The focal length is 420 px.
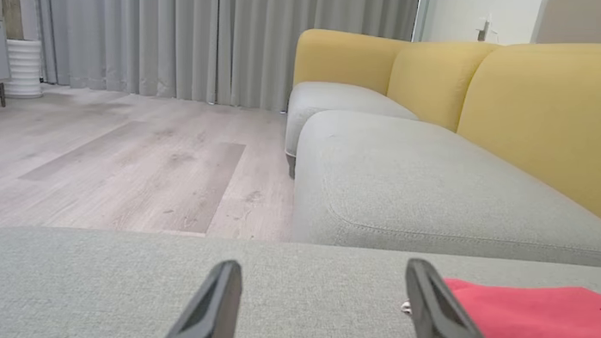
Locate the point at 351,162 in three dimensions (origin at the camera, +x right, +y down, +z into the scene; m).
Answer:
(0.103, -0.013, 0.865)

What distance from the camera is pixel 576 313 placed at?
250mm

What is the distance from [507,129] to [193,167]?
1.239m

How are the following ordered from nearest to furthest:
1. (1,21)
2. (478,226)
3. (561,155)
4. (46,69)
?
(478,226) → (561,155) → (1,21) → (46,69)

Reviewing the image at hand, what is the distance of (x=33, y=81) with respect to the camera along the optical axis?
2886 millimetres

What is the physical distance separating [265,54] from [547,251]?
317.5 centimetres

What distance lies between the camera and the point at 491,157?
1.096 meters

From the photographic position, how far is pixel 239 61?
3555mm

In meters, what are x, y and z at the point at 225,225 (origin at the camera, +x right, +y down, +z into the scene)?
(-0.235, 0.178, 1.321)

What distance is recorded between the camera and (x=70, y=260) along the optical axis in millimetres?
355

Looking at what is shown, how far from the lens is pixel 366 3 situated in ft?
11.405

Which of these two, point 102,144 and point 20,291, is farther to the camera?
point 102,144

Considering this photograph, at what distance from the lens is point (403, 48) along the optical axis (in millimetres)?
2674

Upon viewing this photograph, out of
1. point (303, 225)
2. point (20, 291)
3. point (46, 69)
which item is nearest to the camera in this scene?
point (20, 291)

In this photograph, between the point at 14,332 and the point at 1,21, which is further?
the point at 1,21

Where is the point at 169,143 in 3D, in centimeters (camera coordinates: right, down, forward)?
(-66.1, -12.5, 221.3)

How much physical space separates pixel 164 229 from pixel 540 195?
0.985 m

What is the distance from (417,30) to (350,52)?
3.260 ft

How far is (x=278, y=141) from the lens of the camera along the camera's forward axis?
254.3 cm

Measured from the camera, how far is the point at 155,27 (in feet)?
11.410

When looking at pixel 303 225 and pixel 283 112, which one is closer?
pixel 303 225

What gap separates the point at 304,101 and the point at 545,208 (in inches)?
51.23

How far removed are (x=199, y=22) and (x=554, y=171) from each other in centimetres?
305.7
